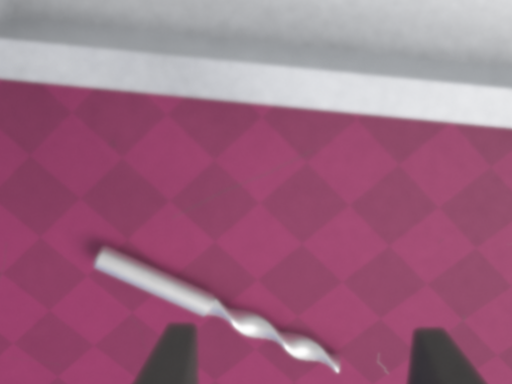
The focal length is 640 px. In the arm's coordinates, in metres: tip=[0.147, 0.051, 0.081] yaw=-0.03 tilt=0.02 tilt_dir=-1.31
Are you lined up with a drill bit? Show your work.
Drill bit: at (207, 304)
Spot straight below the gripper: (289, 205)
Gap right in the picture ≈ -0.017 m
Gap up in the picture ≈ -0.023 m
Picture right, in the arm's axes = (cos(yaw), sin(yaw)) = (cos(-0.03), sin(-0.03)) = (1.000, -0.030)
Picture up, in the arm's axes = (-sin(yaw), cos(yaw)) = (0.030, 1.000)
Move = gap right × picture right + gap up × picture up = -0.017 × (1.000, -0.030) + (-0.023) × (0.030, 1.000) = (-0.018, -0.022) m
Goal = tip + move = (0.147, 0.051) + (-0.018, -0.022) = (0.129, 0.029) m
Distance to move = √((-0.018)² + (-0.022)²) = 0.028 m
Lined up (within 0.02 m)? 0.028 ≥ 0.02, so no
